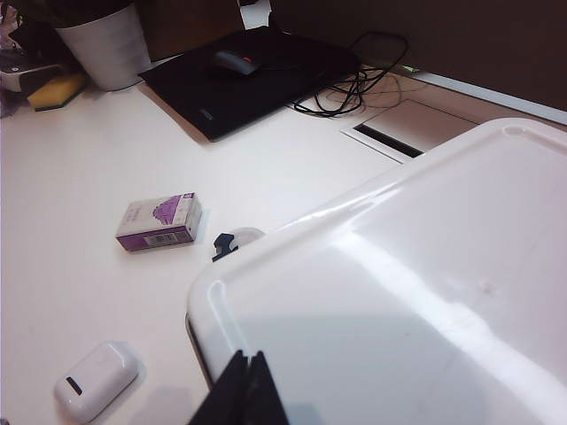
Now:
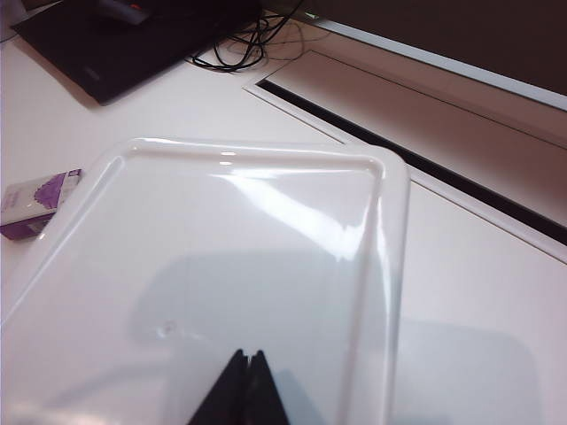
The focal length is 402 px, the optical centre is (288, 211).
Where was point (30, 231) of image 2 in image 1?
[145, 244]
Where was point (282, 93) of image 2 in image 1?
[379, 136]
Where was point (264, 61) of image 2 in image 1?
[362, 108]
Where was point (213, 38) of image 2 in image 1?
[314, 88]
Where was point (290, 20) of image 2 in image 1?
[388, 73]
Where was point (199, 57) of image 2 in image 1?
[300, 104]
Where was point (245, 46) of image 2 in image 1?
[344, 95]
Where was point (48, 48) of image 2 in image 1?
[169, 92]
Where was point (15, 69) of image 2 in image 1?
[138, 109]
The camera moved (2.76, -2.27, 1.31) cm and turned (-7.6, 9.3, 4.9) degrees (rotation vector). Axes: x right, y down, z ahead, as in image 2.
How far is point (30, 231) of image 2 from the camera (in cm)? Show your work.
Same point in image 1: (145, 244)
Lens distortion: small
Corrected for the turn = (145, 244) rotated by (7.6, -9.3, -4.9) degrees = (68, 207)
Shift in x = 68 − 30 = 38 px
Pixels from centre = 68 − 288 = -220 px
Depth = (focal length × move right − pixels from centre × move ahead) / shift = (402 × 2.76 − (-220) × 1.31) / 38 = (1109.52 − (-288.2)) / 38 = 1397.72 / 38 = 36.8 cm
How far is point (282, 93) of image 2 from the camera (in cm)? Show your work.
Same point in image 1: (379, 136)
Lens distortion: small
Corrected for the turn = (379, 136) rotated by (7.6, -9.3, -4.9) degrees = (305, 76)
Shift in x = 305 − 282 = 23 px
Pixels from centre = 305 − 288 = 17 px
Depth = (focal length × move right − pixels from centre × move ahead) / shift = (402 × 2.76 − 17 × 1.31) / 23 = (1109.52 − 22.27) / 23 = 1087.25 / 23 = 47.3 cm
